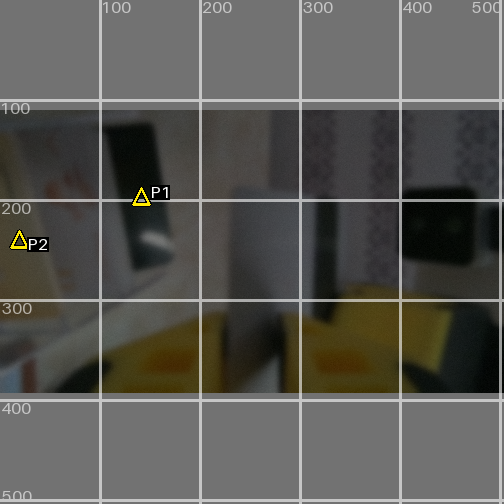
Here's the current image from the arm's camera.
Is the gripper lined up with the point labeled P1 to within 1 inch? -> Nope
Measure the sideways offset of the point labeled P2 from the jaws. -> Approximately 4.0 inches to the left.
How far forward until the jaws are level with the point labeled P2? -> Looks like 2.0 inches.
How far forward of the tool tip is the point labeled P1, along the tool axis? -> 4.0 inches or so.
